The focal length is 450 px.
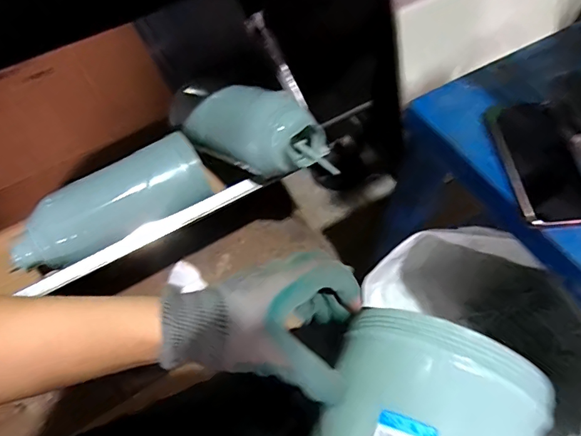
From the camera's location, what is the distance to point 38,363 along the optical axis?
0.314 m

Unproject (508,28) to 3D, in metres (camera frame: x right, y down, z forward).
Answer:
(0.569, -0.494, 1.178)

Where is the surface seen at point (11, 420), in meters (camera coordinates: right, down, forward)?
(-0.551, 0.400, 0.884)

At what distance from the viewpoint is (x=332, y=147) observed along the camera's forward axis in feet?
4.216

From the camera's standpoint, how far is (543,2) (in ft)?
3.881

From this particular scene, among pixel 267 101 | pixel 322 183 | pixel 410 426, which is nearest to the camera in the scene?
pixel 410 426

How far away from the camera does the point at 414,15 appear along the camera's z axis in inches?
38.71

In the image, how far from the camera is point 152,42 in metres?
1.138

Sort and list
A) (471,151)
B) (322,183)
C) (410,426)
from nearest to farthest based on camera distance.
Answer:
1. (410,426)
2. (471,151)
3. (322,183)

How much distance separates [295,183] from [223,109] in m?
0.525

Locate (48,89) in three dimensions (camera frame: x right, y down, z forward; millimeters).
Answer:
(-550, -292, 1017)

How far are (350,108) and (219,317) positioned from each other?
3.333 feet

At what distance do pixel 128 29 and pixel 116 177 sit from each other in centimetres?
47.0

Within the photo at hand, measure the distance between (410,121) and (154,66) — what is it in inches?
32.59

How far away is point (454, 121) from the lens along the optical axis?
542 mm

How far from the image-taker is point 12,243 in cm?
82.4

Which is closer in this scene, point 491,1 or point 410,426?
point 410,426

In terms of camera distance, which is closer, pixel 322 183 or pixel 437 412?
pixel 437 412

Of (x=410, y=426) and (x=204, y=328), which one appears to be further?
(x=204, y=328)

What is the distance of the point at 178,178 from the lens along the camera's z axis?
2.811ft

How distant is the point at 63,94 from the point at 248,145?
57.4 cm

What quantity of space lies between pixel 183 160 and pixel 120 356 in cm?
58.5

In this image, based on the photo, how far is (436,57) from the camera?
1072mm
